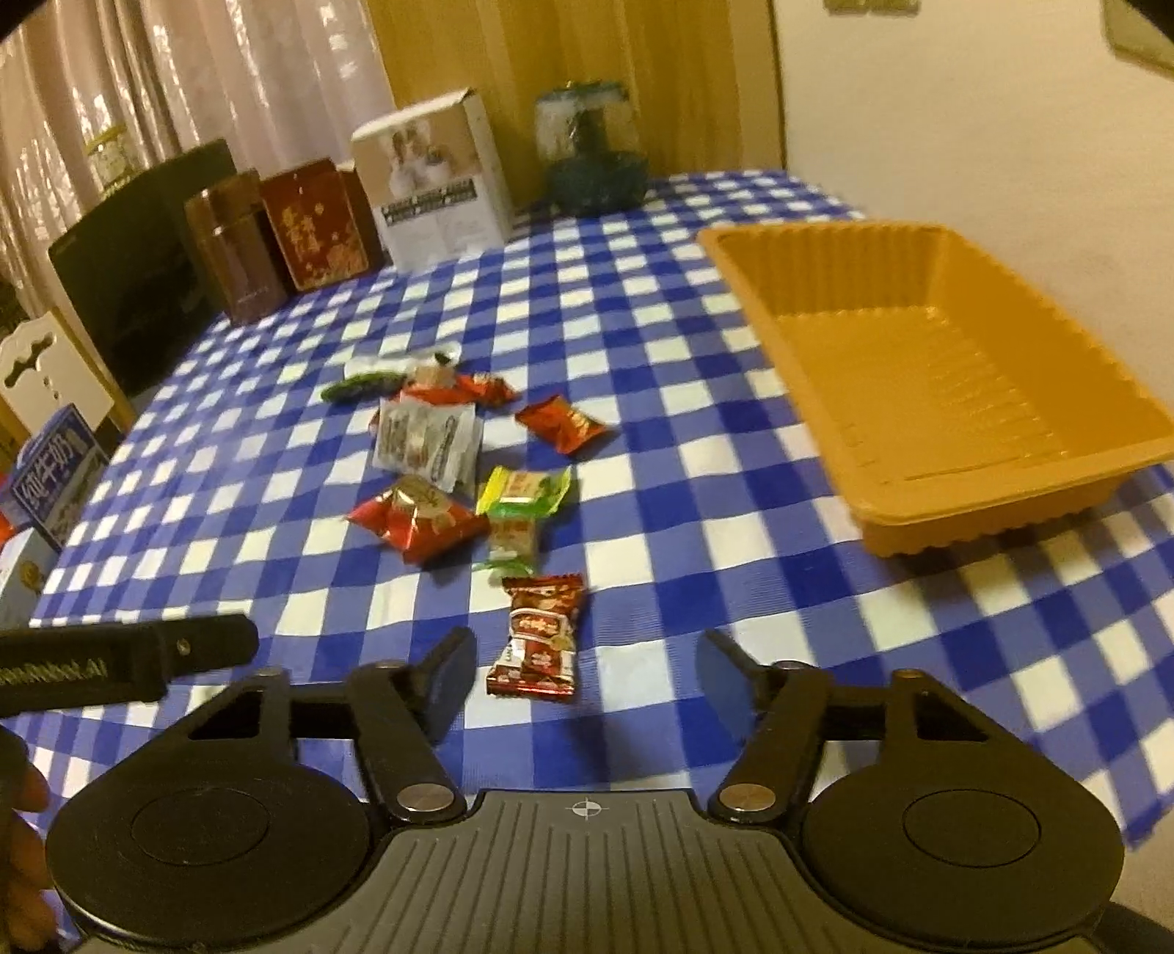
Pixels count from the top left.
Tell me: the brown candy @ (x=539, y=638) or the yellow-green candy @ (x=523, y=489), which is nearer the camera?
The brown candy
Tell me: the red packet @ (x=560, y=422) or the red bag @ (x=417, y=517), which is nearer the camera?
The red bag
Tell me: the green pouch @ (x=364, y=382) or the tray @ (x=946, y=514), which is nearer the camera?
The tray
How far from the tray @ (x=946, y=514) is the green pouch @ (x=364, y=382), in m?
0.377 m
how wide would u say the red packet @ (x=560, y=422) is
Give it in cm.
2.5 cm
